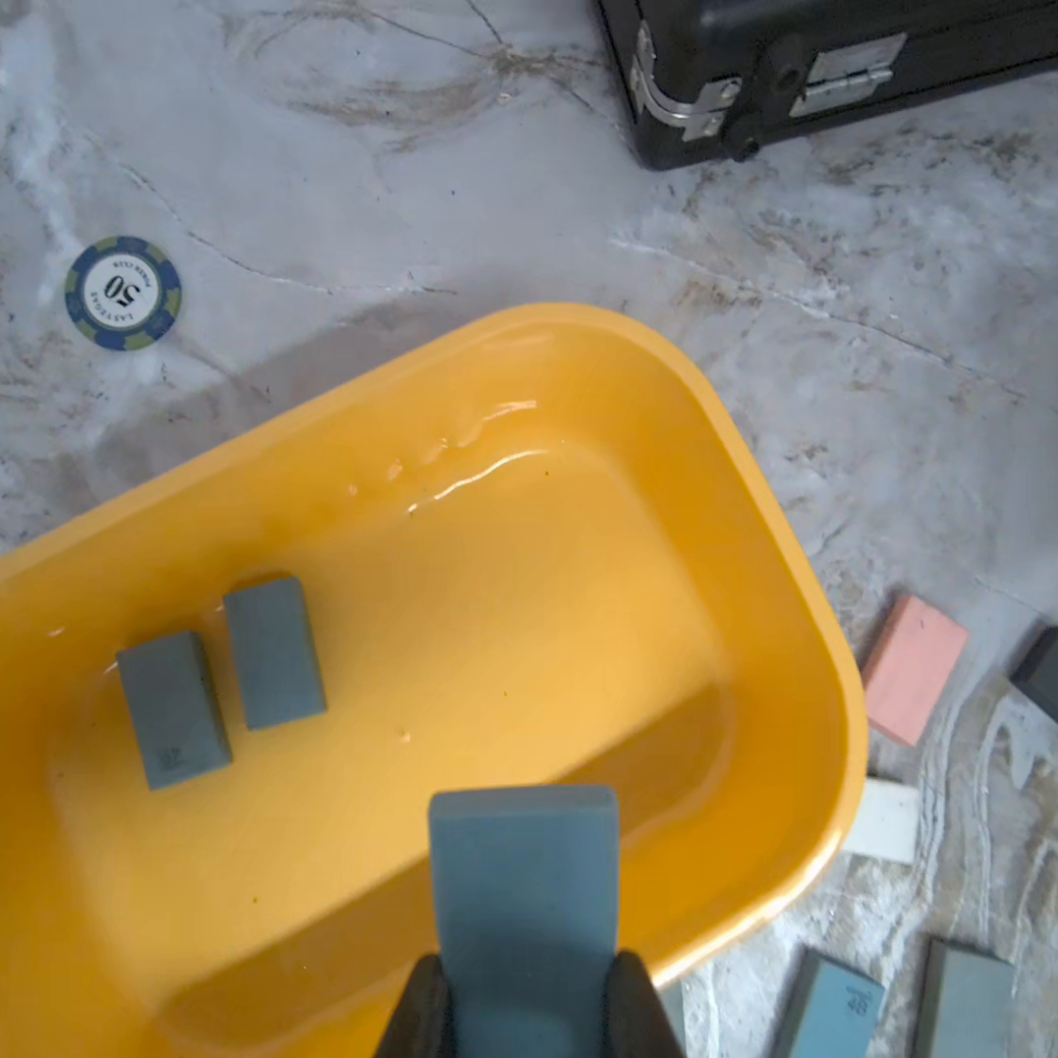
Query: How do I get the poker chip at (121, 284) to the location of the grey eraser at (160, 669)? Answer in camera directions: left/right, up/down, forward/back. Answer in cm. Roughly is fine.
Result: 3 centimetres right, 13 centimetres down, 2 centimetres back.
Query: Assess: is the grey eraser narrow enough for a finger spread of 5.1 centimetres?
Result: Yes.
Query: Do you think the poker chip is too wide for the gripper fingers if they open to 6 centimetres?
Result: No.
